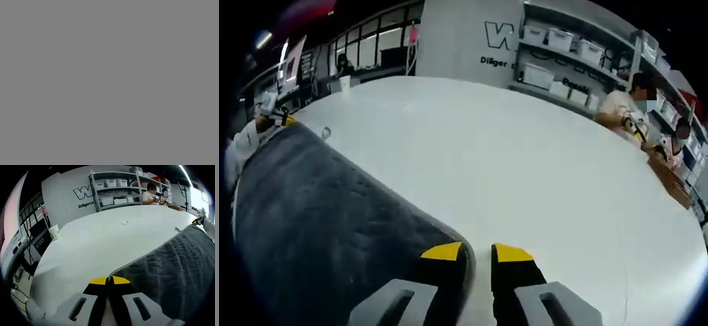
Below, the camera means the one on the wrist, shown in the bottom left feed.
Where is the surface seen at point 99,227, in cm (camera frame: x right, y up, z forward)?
(-4.8, 8.8, 33.9)

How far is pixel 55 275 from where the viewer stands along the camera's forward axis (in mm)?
144

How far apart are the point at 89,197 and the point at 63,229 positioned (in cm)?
212.2

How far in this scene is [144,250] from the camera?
163 mm

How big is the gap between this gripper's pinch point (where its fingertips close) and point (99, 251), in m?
0.081

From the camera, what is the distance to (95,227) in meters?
0.356

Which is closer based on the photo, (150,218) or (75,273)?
(75,273)

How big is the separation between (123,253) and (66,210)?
2525 millimetres

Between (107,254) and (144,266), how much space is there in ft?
0.304

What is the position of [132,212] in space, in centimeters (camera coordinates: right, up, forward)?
(18.5, 25.3, 48.8)

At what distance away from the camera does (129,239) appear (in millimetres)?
211

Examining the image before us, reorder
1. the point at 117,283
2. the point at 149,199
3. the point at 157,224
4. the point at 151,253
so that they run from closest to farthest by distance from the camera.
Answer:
the point at 117,283 → the point at 151,253 → the point at 157,224 → the point at 149,199

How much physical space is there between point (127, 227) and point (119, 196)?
2.710m

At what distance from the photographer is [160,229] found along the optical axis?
0.744 feet

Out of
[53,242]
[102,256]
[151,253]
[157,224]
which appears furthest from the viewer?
[53,242]

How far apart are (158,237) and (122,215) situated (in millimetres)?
324

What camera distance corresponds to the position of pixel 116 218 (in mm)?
408

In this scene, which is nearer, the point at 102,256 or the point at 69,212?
the point at 102,256

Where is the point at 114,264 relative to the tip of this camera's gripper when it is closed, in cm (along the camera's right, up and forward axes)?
(1.4, 0.9, 2.3)

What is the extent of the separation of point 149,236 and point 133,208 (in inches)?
21.55

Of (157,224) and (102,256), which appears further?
(157,224)

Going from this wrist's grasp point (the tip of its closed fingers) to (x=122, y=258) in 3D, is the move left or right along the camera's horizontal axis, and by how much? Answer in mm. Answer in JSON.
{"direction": "right", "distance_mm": 34}

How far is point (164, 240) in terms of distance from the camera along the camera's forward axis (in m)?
0.174

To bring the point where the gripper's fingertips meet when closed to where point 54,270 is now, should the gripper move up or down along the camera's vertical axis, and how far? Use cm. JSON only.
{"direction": "down", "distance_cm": 2.5}

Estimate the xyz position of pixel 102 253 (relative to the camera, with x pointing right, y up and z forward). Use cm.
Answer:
(-1.8, -2.0, 18.5)

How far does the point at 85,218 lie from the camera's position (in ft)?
2.082

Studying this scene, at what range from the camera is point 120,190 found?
7.002 ft
